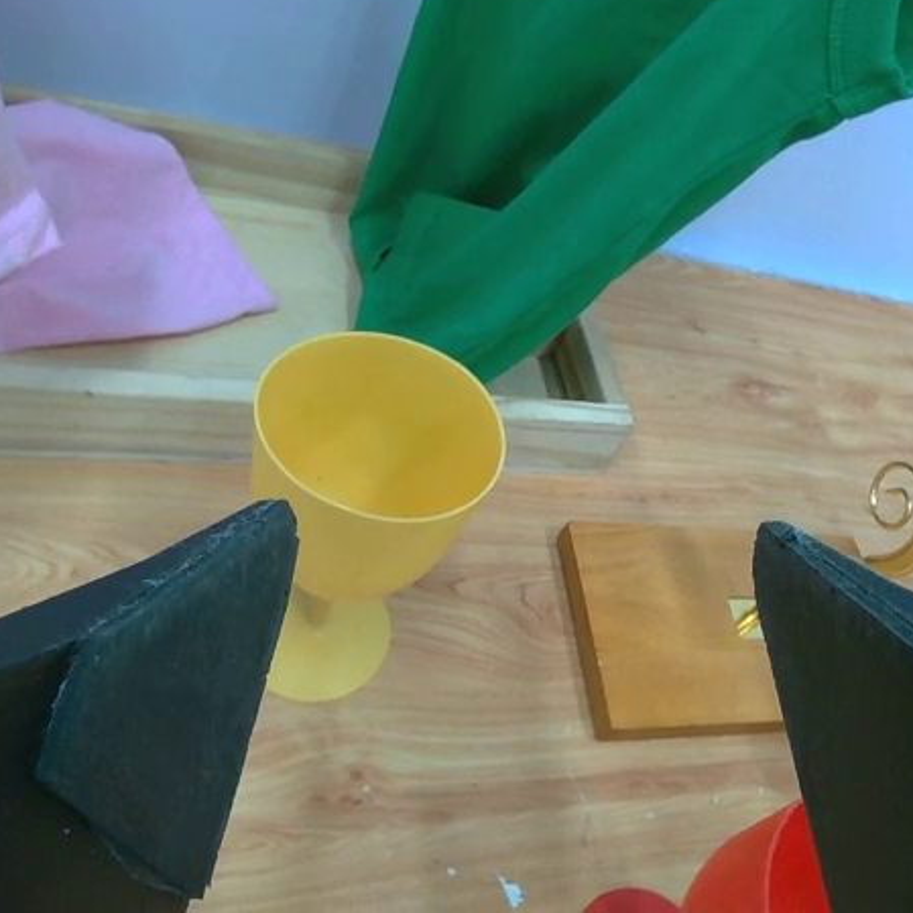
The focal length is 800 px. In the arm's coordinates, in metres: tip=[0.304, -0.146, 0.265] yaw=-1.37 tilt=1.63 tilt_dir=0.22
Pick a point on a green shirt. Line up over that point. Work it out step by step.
Green shirt: pixel (596, 88)
Where the gripper would land: (312, 870)
Offset right in the picture ≈ 0.048 m
Offset up in the picture ≈ 0.330 m
Picture right, in the arm's axes = (cos(yaw), sin(yaw)) = (cos(-1.37), sin(-1.37)) = (0.199, -0.980)
Picture up, in the arm's axes = (-sin(yaw), cos(yaw)) = (0.980, 0.199)
Move = offset right × picture right + offset up × picture up = 0.048 × (0.199, -0.980) + 0.330 × (0.980, 0.199) = (0.333, 0.019) m
Goal = tip + move = (0.304, -0.146) + (0.333, 0.019) = (0.637, -0.127) m
Distance to move = √(0.333² + 0.019²) = 0.334 m
Lined up before the move (within 0.02 m)? 0.334 ≥ 0.02, so no
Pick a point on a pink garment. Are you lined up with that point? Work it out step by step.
Pink garment: pixel (149, 263)
Where the gripper would land: (312, 870)
Offset right in the picture ≈ -0.165 m
Offset up in the picture ≈ 0.300 m
Picture right, in the arm's axes = (cos(yaw), sin(yaw)) = (cos(-1.37), sin(-1.37)) = (0.199, -0.980)
Picture up, in the arm's axes = (-sin(yaw), cos(yaw)) = (0.980, 0.199)
Move = offset right × picture right + offset up × picture up = -0.165 × (0.199, -0.980) + 0.300 × (0.980, 0.199) = (0.261, 0.221) m
Goal = tip + move = (0.304, -0.146) + (0.261, 0.221) = (0.565, 0.075) m
Distance to move = √(0.261² + 0.221²) = 0.342 m
Lined up (within 0.02 m)? 0.342 ≥ 0.02, so no
